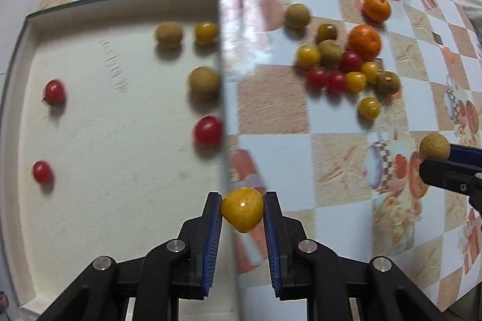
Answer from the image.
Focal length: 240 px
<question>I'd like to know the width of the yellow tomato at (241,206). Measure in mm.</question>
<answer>20 mm</answer>
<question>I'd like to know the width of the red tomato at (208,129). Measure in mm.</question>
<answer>22 mm</answer>
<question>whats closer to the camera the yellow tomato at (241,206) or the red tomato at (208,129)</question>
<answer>the yellow tomato</answer>
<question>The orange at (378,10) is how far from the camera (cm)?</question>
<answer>22.9 cm</answer>
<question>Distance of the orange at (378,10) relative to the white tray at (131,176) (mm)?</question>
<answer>311 mm</answer>
